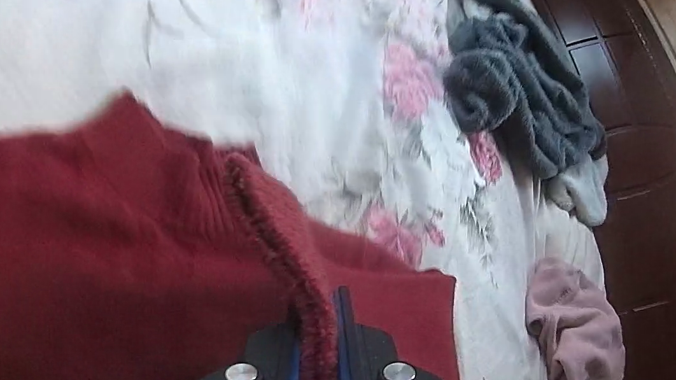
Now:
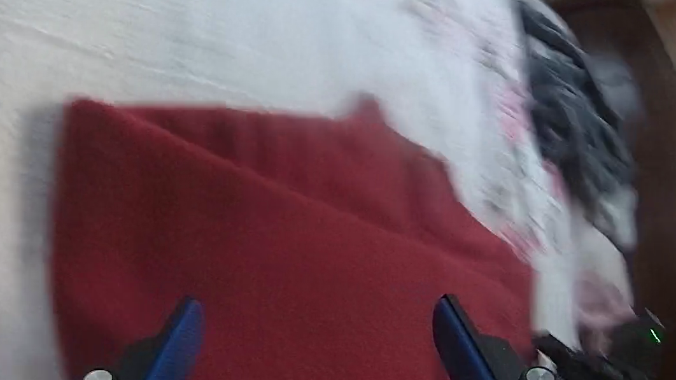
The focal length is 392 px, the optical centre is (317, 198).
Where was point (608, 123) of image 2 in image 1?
[565, 87]
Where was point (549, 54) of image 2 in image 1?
[485, 14]
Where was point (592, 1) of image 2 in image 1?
out of view
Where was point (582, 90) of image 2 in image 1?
[526, 50]
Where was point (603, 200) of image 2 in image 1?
[564, 174]
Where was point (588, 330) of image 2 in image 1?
[539, 322]
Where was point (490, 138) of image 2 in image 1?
[361, 115]
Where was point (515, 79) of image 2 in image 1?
[429, 45]
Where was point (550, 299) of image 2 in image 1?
[468, 297]
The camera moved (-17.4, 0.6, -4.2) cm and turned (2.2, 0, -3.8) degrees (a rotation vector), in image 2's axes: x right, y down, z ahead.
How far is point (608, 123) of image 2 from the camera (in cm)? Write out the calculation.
Same point in image 1: (565, 87)
Lens distortion: too large to triangulate
Estimated depth ≈ 81.5 cm
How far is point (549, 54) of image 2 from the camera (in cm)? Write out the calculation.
Same point in image 1: (485, 14)
Lens distortion: too large to triangulate
Estimated depth ≈ 77.8 cm
